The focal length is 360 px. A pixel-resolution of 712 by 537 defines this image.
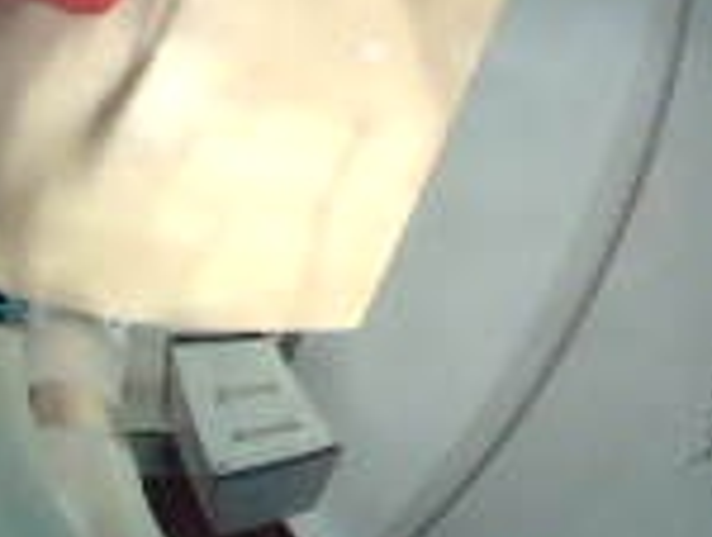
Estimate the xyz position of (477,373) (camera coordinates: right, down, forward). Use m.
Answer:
(0.278, 0.266, 0.874)

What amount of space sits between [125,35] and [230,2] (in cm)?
8.4

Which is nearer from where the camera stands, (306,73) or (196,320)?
(306,73)

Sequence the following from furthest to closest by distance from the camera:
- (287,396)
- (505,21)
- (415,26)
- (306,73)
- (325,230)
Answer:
(287,396) → (505,21) → (325,230) → (415,26) → (306,73)

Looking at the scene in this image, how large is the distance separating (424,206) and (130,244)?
0.810 m

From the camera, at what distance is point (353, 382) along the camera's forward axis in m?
1.197

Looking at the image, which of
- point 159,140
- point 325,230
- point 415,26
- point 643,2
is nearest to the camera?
point 159,140

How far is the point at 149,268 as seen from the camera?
1.038 feet

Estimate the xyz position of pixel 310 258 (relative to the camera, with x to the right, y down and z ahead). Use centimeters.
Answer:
(-4.9, -0.9, 40.6)

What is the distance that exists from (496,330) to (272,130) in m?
0.720

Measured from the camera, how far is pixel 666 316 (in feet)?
1.814

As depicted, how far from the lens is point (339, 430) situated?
4.097 ft

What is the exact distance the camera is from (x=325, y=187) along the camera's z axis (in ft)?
1.191

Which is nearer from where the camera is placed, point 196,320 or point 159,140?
point 159,140

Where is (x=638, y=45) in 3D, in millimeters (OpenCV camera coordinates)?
(621, -423, 513)

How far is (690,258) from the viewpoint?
1.675 ft

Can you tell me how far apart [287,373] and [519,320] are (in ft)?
2.629

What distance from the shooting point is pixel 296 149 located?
12.64 inches

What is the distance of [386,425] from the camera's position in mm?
1091

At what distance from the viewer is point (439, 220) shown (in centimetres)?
95.3

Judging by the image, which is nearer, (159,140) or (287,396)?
(159,140)

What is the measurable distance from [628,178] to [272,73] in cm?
70.2

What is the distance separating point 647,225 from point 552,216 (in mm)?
207
